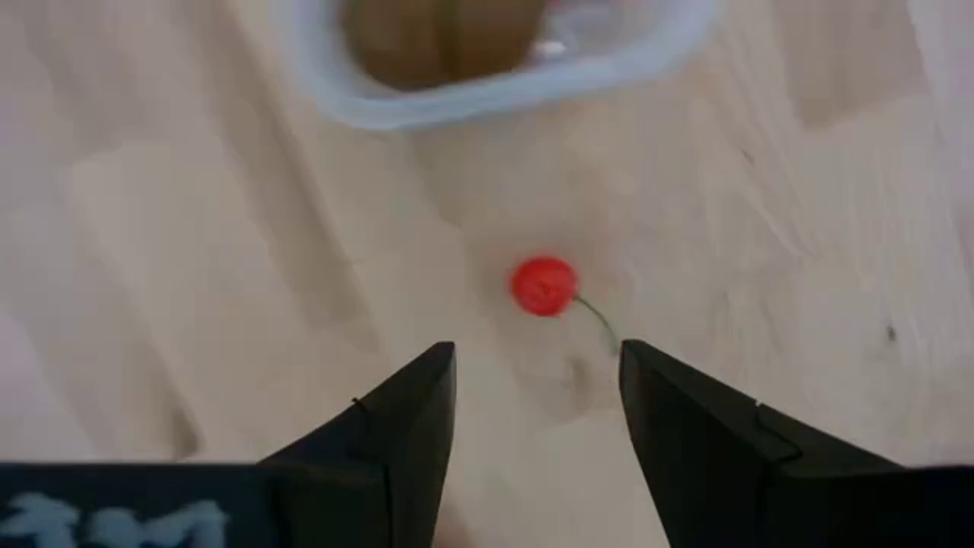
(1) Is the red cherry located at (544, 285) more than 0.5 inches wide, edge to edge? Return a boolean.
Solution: True
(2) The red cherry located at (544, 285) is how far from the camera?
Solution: 7.6 inches.
